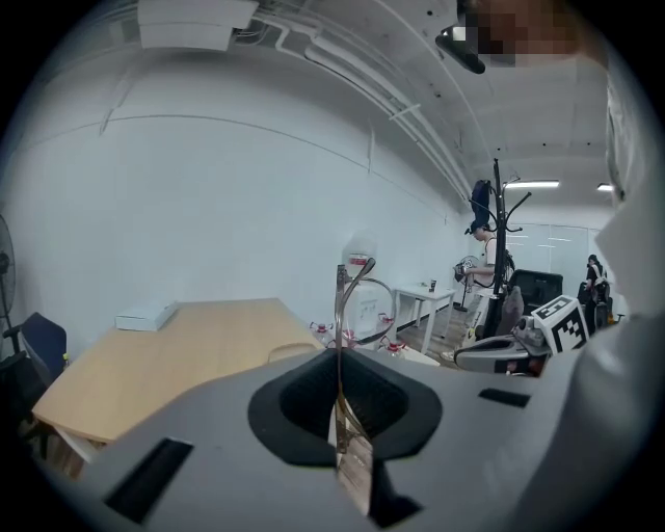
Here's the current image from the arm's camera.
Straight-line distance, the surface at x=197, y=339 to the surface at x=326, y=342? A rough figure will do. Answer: 95 cm
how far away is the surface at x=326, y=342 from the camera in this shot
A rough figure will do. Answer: 123 cm
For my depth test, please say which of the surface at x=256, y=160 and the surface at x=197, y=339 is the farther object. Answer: the surface at x=256, y=160
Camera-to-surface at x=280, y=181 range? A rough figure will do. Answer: 113 cm
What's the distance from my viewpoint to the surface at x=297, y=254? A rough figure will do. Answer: 128 cm
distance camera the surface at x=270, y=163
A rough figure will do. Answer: 107 cm
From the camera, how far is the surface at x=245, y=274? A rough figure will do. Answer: 106 cm
